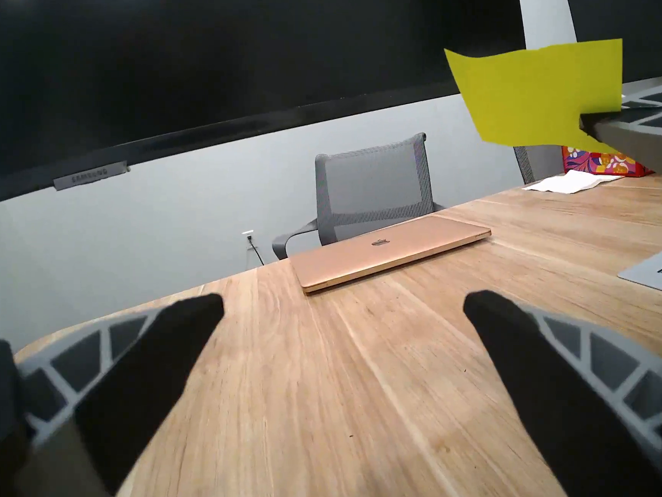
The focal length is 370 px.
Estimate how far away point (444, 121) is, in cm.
274.1
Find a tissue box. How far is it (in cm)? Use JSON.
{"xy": [601, 163], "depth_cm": 81.3}
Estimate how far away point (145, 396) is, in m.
0.072
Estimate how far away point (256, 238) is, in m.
2.495
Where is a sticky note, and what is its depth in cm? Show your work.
Location: (526, 95)
Opposite edges: (466, 105), (621, 95)
Apparent span = √((621 - 466)² + (105 - 95)²) = 155 px
True span ≈ 7.0 cm
Depth = focal length · true span / apparent span = 370 · 7.0 / 155 = 16.7 cm
